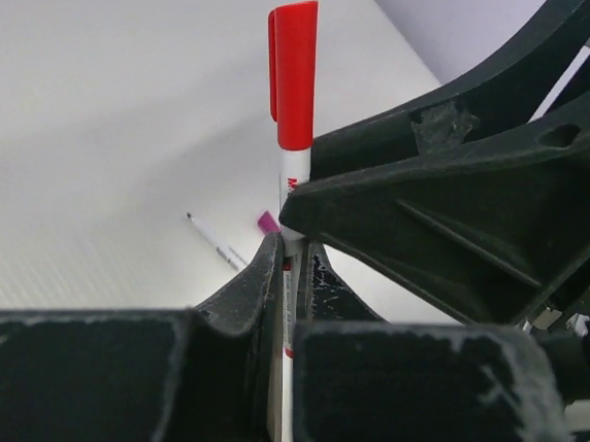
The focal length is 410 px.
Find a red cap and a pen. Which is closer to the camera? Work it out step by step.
Red cap: pixel (293, 20), depth ≈ 10.2 cm
Pen: pixel (227, 253), depth ≈ 32.8 cm
Depths: 10.2 < 32.8
Closer: red cap
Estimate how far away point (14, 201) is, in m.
0.27
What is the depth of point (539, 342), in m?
0.45
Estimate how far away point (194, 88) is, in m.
0.40
